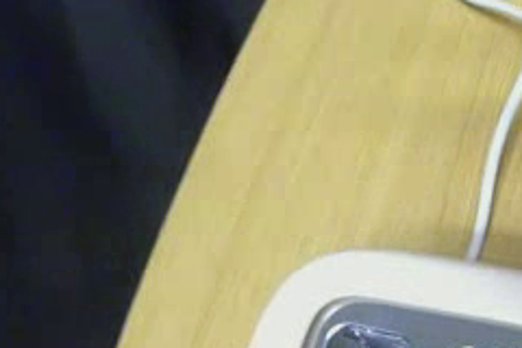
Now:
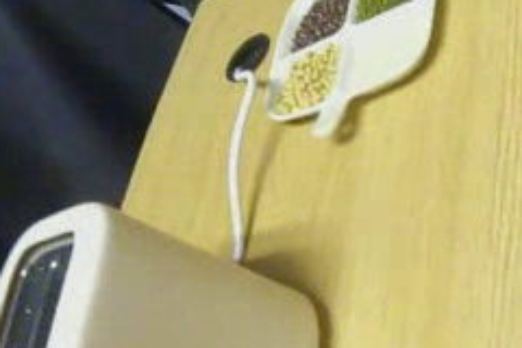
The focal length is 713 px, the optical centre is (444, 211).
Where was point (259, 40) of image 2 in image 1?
out of view
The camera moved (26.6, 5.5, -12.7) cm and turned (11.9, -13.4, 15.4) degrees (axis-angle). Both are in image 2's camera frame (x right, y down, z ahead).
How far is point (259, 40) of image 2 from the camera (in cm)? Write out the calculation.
Same point in image 1: out of view, so can't triangulate
Estimated depth ≈ 63.1 cm
